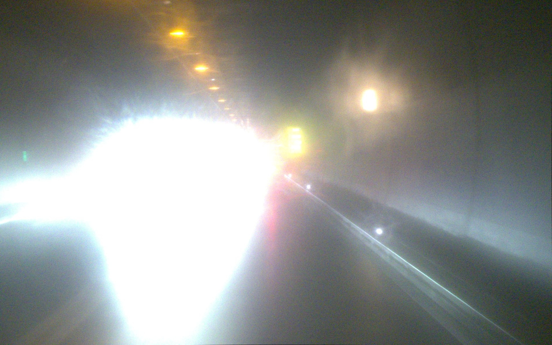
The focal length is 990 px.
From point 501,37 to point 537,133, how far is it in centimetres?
163

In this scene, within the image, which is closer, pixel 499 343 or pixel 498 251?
pixel 499 343

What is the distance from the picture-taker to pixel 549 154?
1214 cm

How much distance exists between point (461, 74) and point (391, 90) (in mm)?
8936

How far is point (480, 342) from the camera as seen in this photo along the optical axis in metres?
8.15

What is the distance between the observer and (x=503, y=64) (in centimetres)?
1421

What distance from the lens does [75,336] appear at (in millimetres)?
8264

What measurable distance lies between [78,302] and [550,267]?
5.15 m

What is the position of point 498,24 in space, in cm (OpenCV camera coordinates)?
(317, -203, 1394)

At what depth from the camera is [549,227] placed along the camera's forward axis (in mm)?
11375

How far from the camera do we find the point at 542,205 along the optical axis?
38.1 ft

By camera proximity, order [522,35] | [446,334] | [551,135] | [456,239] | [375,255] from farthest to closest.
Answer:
1. [456,239]
2. [375,255]
3. [522,35]
4. [551,135]
5. [446,334]

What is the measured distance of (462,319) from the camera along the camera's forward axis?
866 centimetres

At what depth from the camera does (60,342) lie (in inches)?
315

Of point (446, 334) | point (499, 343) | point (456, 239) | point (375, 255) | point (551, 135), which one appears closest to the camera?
point (499, 343)

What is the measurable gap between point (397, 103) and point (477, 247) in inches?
463

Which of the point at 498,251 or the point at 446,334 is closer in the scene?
the point at 446,334

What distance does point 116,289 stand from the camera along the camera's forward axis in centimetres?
1098

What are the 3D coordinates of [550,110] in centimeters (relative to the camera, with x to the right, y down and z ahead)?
(335, -71, 1195)

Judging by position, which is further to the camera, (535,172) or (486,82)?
(486,82)

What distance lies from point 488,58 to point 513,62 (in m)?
1.65

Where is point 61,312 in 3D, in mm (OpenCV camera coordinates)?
(-2040, 1369, 9460)

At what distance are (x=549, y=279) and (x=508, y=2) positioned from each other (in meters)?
4.25
